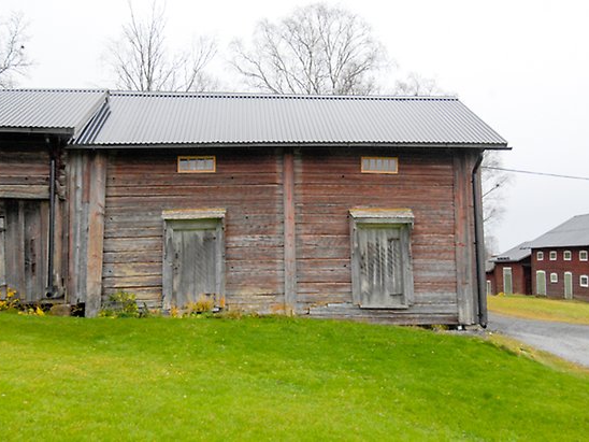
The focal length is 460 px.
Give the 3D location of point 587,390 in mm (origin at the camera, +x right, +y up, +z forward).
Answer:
(5240, -3040, 8348)

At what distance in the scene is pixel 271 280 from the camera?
1218 centimetres

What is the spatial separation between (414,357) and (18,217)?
405 inches

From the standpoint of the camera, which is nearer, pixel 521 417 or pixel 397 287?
pixel 521 417

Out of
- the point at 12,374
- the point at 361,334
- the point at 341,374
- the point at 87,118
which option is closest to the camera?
the point at 12,374

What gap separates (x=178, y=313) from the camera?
467 inches

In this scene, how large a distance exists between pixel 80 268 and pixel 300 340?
6192mm

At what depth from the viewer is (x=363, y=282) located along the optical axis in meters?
12.3

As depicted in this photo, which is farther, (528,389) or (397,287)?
(397,287)

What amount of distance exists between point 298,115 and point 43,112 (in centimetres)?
729

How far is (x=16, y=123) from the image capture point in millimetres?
11338

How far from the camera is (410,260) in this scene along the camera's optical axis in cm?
1234

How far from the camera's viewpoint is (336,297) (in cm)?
1227

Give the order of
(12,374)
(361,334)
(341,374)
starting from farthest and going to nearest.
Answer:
(361,334), (341,374), (12,374)

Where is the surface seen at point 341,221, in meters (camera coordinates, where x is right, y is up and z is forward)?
(1.27, 0.00, 12.46)

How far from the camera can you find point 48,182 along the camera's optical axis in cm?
1177

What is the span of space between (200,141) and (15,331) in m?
6.03

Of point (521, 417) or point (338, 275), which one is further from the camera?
point (338, 275)

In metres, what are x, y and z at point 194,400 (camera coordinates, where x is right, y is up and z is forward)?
(-1.30, -2.33, 5.91)

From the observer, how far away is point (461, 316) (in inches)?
488

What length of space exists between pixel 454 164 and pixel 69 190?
34.2 ft

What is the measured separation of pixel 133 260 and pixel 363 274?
612 cm

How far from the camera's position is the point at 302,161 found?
12550 mm
